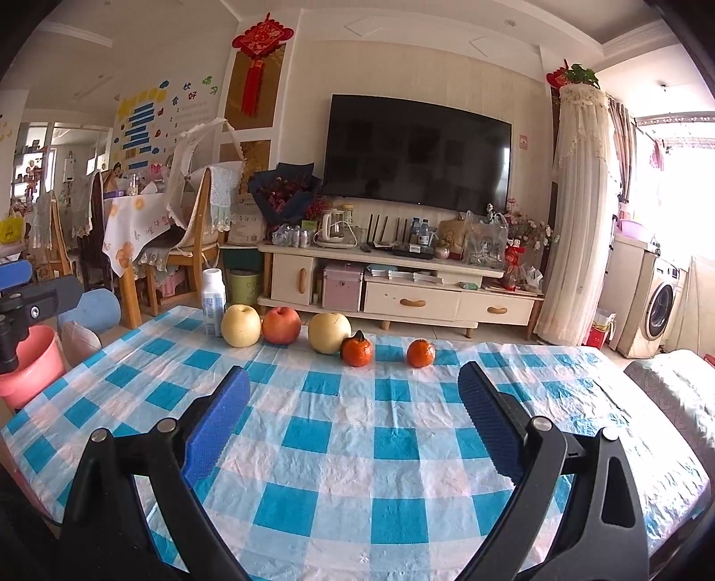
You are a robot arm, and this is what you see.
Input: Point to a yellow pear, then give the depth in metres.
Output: (240, 325), 0.464 m
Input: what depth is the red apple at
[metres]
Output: about 0.496 m
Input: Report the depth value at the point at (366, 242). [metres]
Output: about 1.754 m
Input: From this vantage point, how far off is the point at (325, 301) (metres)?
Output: about 1.544 m
